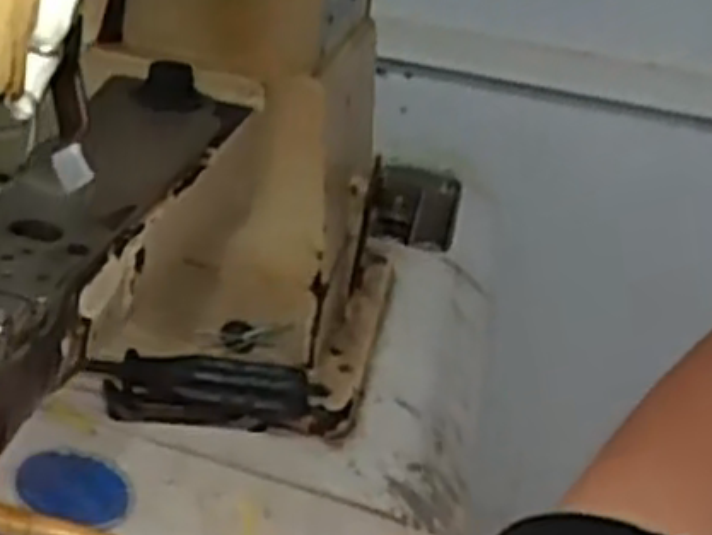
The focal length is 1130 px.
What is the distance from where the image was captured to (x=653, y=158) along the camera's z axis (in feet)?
4.064

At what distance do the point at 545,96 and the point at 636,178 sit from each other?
12.1cm

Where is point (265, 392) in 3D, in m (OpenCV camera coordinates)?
(-0.043, 0.057, 0.528)

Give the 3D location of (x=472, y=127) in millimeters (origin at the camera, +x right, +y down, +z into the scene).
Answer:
(108, -141, 1183)

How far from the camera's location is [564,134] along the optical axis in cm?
121.6

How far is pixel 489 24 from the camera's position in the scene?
1.215 meters

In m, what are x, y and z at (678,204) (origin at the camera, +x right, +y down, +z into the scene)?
(0.306, -0.066, 1.240)

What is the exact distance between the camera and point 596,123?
1222 millimetres

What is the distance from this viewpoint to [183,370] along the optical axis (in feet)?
1.729

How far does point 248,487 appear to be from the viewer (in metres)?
0.500

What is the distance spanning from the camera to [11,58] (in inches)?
8.93

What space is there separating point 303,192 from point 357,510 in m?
0.144

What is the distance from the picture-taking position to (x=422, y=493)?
1.782 ft

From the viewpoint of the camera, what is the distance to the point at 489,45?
1.214m

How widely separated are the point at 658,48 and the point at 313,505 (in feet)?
2.866

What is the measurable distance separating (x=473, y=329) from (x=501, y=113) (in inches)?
20.47
